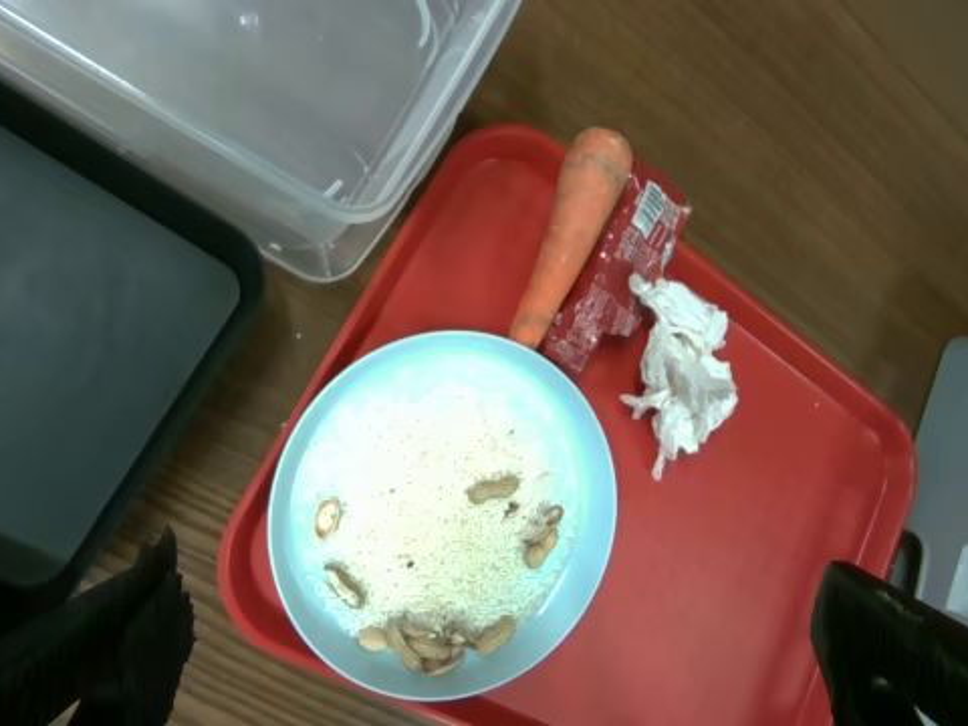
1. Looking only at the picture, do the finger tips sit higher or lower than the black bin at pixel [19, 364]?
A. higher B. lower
B.
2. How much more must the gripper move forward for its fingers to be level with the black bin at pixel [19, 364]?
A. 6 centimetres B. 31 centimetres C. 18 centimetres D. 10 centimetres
C.
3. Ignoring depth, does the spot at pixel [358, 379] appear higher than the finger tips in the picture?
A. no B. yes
B.
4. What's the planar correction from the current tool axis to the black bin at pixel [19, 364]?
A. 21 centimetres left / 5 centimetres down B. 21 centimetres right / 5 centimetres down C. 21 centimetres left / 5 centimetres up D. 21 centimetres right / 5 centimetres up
A.
